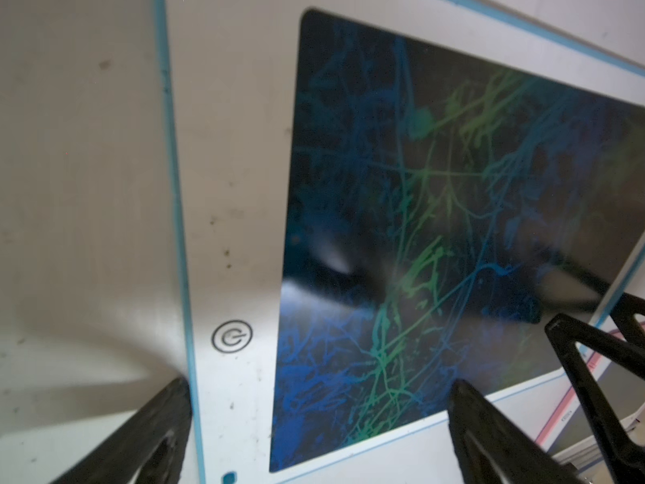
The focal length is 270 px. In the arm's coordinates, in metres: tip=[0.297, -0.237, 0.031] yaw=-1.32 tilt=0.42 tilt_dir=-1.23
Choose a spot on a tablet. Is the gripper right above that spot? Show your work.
Tablet: pixel (435, 175)
Spot straight below the gripper: (302, 357)
Offset right in the image ~ 0.050 m
Offset up in the image ~ 0.066 m
Image right, in the arm's axes = (cos(yaw), sin(yaw)) = (cos(-1.32), sin(-1.32)) = (0.248, -0.969)
Image up, in the arm's axes = (-sin(yaw), cos(yaw)) = (0.969, 0.248)
Move = offset right * image right + offset up * image up = 0.050 * (0.248, -0.969) + 0.066 * (0.969, 0.248) = (0.076, -0.032) m
New position = tip + move = (0.297, -0.237) + (0.076, -0.032) = (0.373, -0.269) m
Length of the move = sqrt(0.076**2 + (-0.032)**2) = 0.082 m
Lined up (within 0.02 m)? 0.082 >= 0.02, so no
